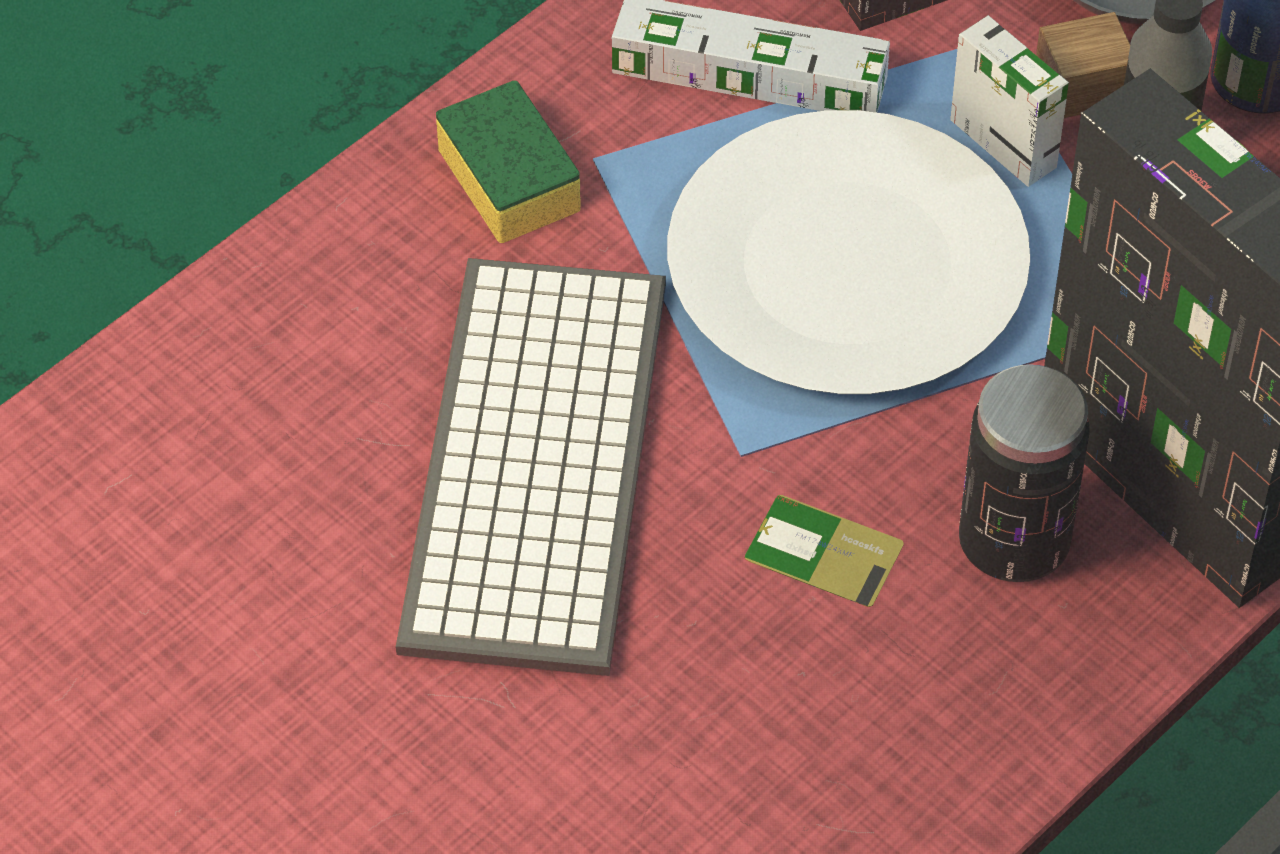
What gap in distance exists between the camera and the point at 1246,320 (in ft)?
6.58

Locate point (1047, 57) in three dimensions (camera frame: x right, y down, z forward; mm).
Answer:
(274, -249, 2408)

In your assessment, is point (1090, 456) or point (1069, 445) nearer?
point (1069, 445)

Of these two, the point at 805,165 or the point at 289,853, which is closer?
the point at 289,853

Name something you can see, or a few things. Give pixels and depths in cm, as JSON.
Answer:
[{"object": "box", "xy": [749, 56], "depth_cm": 240.0}, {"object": "sponge", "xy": [508, 161], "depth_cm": 234.7}]

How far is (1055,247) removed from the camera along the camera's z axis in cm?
235.1

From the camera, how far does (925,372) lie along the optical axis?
2.27 m

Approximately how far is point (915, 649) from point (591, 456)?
0.780 ft

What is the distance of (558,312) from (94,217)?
4.497 feet

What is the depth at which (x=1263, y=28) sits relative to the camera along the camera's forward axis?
235.0cm

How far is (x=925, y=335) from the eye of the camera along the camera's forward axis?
2299 millimetres

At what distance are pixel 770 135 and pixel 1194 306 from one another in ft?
1.42

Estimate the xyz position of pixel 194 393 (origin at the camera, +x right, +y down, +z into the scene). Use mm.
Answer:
(-285, -21, 2287)

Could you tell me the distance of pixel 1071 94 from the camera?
240.0cm

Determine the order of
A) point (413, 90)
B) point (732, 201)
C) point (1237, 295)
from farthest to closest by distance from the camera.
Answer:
point (413, 90) → point (732, 201) → point (1237, 295)

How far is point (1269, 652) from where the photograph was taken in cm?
327.1

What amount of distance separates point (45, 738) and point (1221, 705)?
55.56 inches

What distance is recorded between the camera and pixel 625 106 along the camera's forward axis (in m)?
2.43
